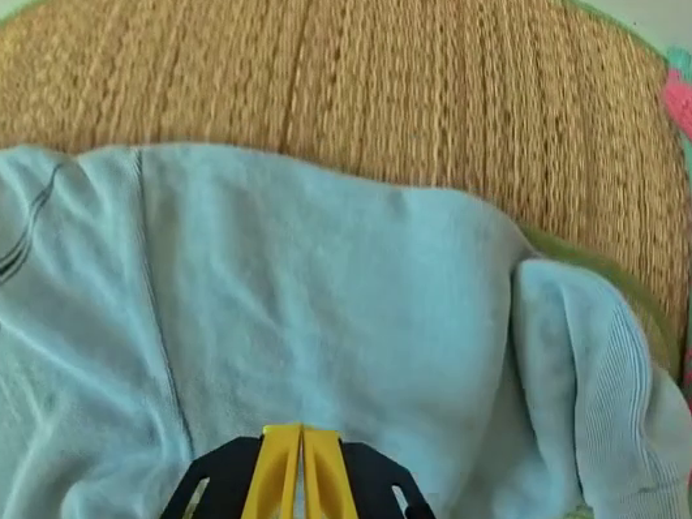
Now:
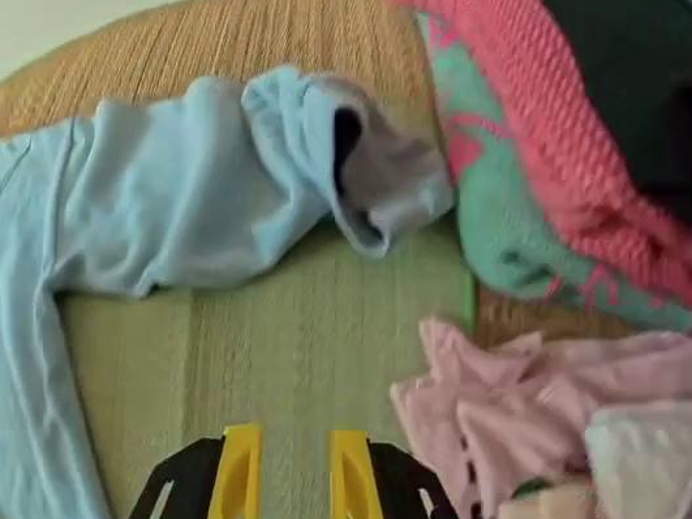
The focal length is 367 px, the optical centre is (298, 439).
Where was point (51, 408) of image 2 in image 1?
out of view
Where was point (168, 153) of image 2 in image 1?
[379, 303]
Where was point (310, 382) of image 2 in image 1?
out of view
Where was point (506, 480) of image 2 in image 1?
out of view
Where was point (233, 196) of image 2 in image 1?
[479, 438]
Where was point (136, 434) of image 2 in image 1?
out of view
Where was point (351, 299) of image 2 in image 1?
out of view
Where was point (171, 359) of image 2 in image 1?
out of view
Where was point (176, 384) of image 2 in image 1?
out of view
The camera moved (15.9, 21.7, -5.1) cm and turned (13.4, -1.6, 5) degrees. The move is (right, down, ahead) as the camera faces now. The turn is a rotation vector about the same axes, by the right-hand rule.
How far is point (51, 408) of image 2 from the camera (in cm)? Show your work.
In image 1: out of view, so can't triangulate
Estimated depth ≈ 27.1 cm
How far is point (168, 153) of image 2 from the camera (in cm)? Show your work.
In image 1: (379, 303)
Lens distortion: too large to triangulate
Estimated depth ≈ 25.2 cm
